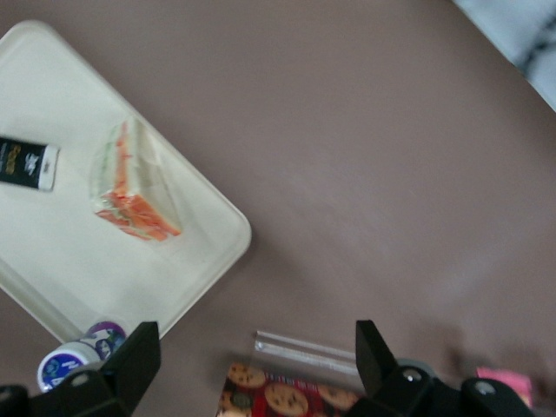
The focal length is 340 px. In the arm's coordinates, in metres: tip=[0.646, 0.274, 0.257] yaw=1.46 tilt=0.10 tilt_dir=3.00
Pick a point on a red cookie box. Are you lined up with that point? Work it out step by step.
Red cookie box: at (287, 399)
Spot straight below the gripper: (275, 246)
Gap right in the image ≈ 0.010 m
Gap up in the image ≈ -0.157 m
Image right, in the arm's axes = (cos(yaw), sin(yaw)) = (cos(1.46), sin(1.46)) = (0.111, 0.994)
Image up, in the arm's axes = (-sin(yaw), cos(yaw)) = (-0.994, 0.111)
Move = gap right × image right + gap up × image up = 0.010 × (0.111, 0.994) + (-0.157) × (-0.994, 0.111) = (0.157, -0.007) m
Goal = tip + move = (0.646, 0.274) + (0.157, -0.007) = (0.803, 0.267) m
Distance to move = √(0.157² + (-0.007)²) = 0.157 m
Lined up (within 0.02 m)? 0.157 ≥ 0.02, so no
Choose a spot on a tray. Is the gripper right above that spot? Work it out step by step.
Tray: at (52, 252)
Spot straight below the gripper: (275, 246)
Gap right in the image ≈ -0.277 m
Gap up in the image ≈ -0.001 m
Image right, in the arm's axes = (cos(yaw), sin(yaw)) = (cos(1.46), sin(1.46)) = (0.111, 0.994)
Image up, in the arm's axes = (-sin(yaw), cos(yaw)) = (-0.994, 0.111)
Move = gap right × image right + gap up × image up = -0.277 × (0.111, 0.994) + (-0.001) × (-0.994, 0.111) = (-0.030, -0.275) m
Goal = tip + move = (0.646, 0.274) + (-0.030, -0.275) = (0.616, -0.001) m
Distance to move = √((-0.030)² + (-0.275)²) = 0.277 m
Lined up (within 0.02 m)? 0.277 ≥ 0.02, so no
